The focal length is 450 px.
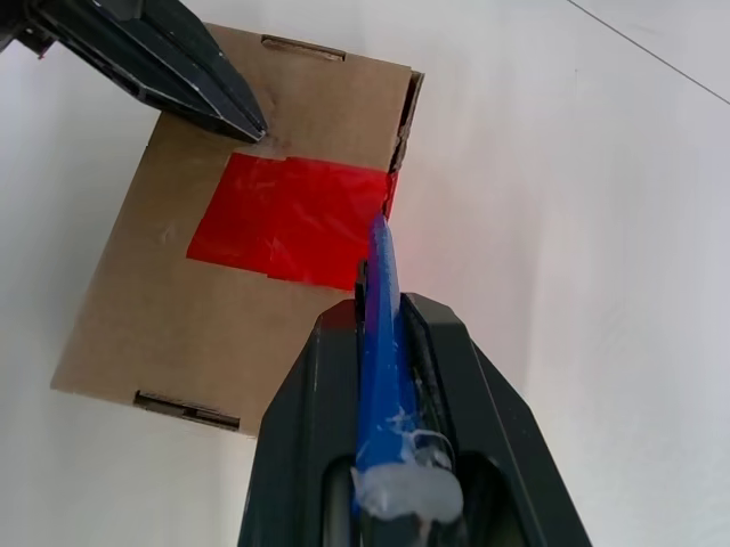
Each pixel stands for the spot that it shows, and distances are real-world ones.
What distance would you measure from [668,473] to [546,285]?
0.098 metres

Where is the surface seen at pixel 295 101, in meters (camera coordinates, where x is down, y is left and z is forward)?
(-0.065, 0.024, 0.172)

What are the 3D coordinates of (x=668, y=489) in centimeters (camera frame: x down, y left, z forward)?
(9.6, -13.7, 19.4)

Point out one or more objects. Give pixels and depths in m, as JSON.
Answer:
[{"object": "slim blue pen-shaped cutter", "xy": [382, 331], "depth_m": 0.072}]

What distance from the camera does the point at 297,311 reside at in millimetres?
144

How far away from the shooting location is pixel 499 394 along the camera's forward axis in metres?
0.065

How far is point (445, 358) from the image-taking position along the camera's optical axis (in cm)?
6.7

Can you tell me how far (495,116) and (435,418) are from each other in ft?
0.712

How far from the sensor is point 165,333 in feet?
0.458

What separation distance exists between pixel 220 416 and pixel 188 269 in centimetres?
4.9

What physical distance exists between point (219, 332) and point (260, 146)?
0.070 metres

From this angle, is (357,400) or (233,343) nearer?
(357,400)

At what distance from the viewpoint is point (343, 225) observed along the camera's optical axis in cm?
15.5

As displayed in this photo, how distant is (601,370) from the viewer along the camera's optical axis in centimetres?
20.7

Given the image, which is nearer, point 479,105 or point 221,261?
point 221,261

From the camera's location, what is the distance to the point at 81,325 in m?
0.138

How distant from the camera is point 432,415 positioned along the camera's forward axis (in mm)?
62

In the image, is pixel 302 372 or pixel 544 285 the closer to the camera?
pixel 302 372
